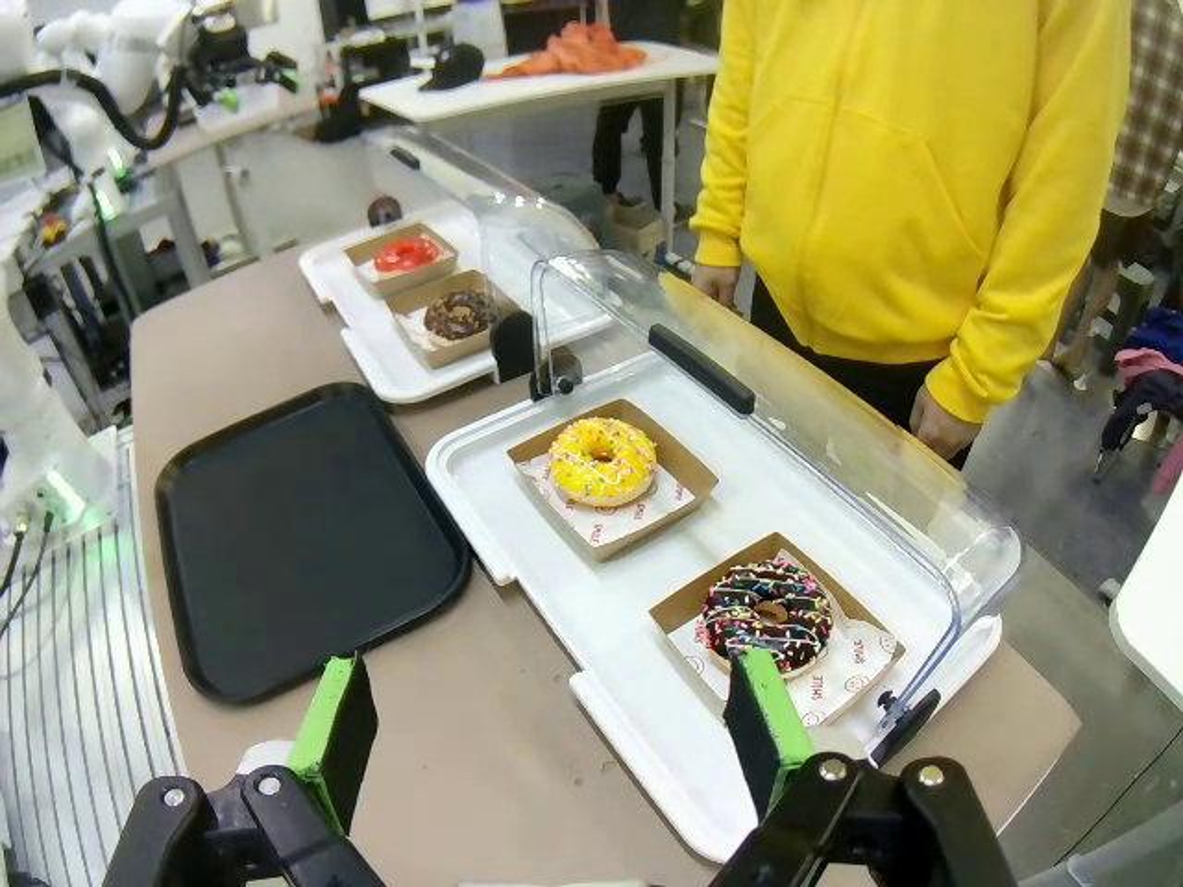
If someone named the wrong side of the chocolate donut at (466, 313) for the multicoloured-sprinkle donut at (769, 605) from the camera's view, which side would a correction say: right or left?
right
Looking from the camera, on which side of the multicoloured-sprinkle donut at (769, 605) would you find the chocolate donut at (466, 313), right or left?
left
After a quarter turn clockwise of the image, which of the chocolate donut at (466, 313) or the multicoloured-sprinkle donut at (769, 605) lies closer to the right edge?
the chocolate donut
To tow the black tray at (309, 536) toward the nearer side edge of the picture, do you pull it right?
no
